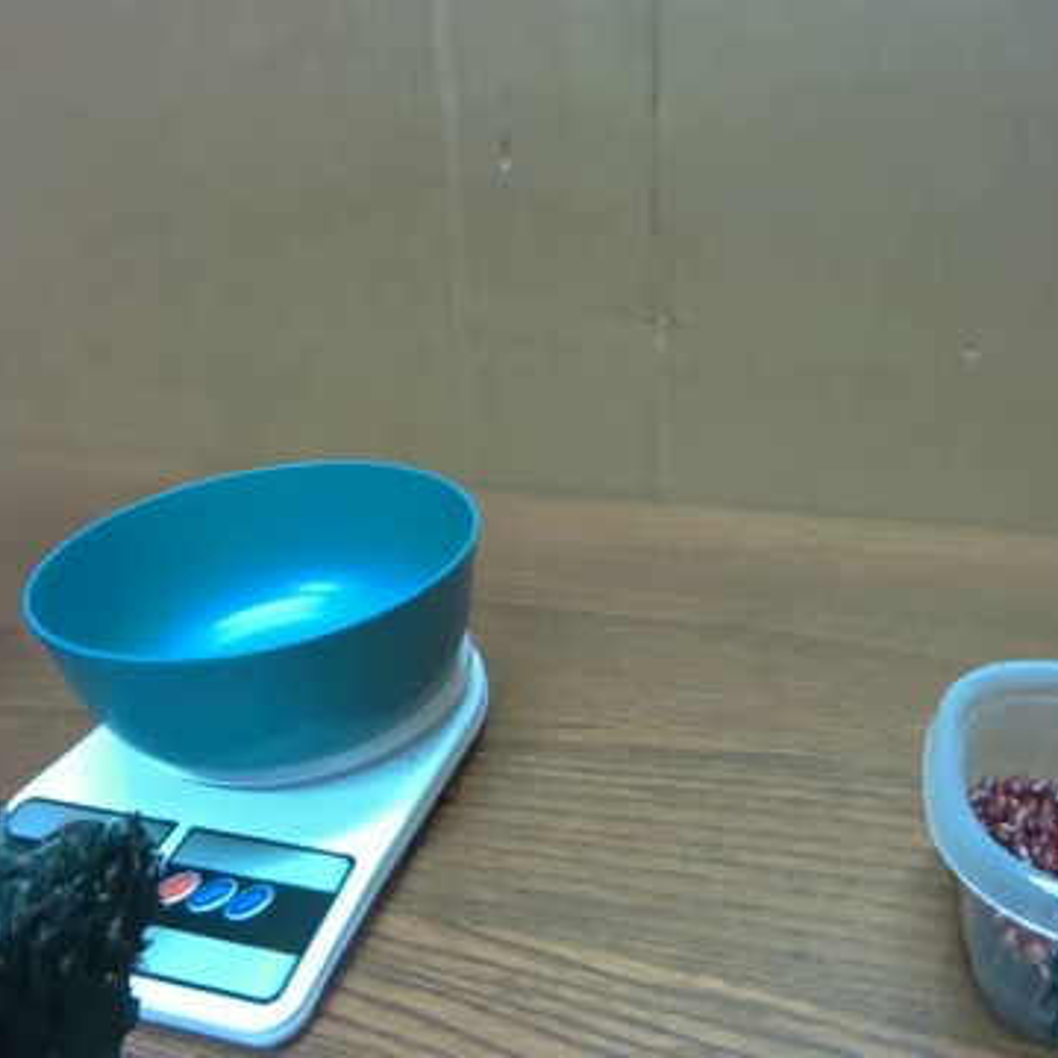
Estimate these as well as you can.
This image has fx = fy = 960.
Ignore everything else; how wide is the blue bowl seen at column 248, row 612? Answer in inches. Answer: ~5.4 in
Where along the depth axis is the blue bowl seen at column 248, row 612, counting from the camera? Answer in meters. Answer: ~0.434 m
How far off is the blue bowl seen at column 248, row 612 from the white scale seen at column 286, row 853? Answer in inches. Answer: ~5.4 in
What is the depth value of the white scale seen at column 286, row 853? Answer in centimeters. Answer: ~33.0 cm
